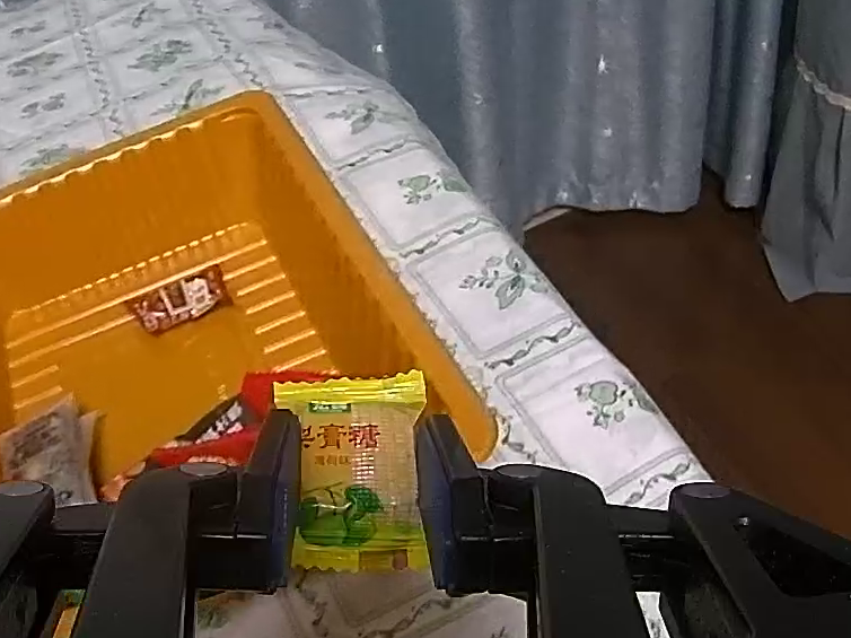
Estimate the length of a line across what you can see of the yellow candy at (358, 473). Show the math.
Actual size: about 3.4 cm
Endpoints: (348, 379), (369, 573)
Size in pixels = sqrt((369 - 348)^2 + (573 - 379)^2) = 195 px
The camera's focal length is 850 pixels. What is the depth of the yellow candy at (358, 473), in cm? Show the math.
Distance = focal length * actual size / size in pixels = 850 * 3.4 / 195 = 14.8 cm
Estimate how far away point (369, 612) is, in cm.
29.5
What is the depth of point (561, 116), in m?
1.401
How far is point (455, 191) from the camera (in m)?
0.473
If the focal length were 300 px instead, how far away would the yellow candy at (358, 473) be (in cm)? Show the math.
Distance = focal length * actual size / size in pixels = 300 * 3.4 / 195 = 5.2 cm
